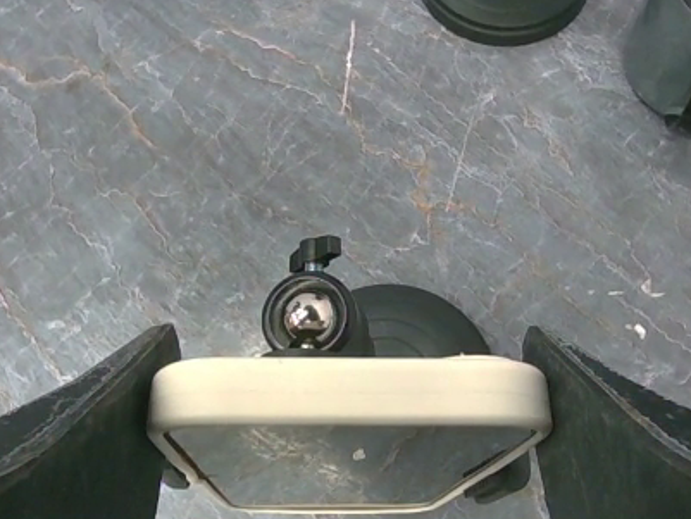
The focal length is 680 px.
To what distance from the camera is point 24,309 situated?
0.39 m

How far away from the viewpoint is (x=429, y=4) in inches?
16.66

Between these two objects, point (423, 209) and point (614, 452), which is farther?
point (423, 209)

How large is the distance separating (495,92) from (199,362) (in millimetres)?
332

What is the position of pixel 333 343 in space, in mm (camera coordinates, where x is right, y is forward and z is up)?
(-3, 184, -23)

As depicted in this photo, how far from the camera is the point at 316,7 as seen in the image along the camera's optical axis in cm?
43.6

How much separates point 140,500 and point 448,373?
58 mm

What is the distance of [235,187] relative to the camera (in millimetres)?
400

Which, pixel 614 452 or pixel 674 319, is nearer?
pixel 614 452

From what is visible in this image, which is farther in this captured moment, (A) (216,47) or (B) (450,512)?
(A) (216,47)

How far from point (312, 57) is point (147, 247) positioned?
15.6 cm

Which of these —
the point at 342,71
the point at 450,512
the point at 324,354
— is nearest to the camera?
the point at 324,354

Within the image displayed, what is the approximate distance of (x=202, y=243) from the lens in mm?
389

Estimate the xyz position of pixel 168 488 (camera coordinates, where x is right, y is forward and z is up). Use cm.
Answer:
(-9.1, 34.8, -11.7)

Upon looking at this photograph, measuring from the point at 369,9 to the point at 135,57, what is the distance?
15.4 centimetres

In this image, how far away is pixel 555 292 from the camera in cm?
36.4

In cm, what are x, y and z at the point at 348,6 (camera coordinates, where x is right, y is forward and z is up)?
(0.2, 43.4, 16.4)

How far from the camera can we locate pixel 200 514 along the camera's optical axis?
342 mm

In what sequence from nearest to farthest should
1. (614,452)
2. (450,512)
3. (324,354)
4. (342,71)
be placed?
(614,452) < (324,354) < (450,512) < (342,71)

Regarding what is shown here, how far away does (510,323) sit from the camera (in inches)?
14.19

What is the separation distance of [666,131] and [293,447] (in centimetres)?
34.6

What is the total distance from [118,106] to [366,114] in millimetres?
156

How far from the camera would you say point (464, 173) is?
0.39 m
